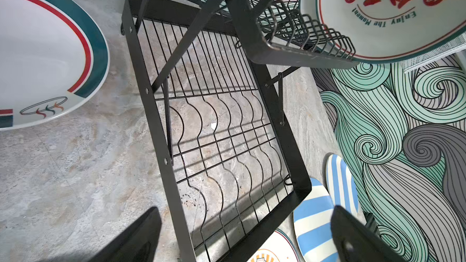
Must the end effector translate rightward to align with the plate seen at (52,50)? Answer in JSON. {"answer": false}
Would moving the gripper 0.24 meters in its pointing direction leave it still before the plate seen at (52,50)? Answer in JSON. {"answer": false}
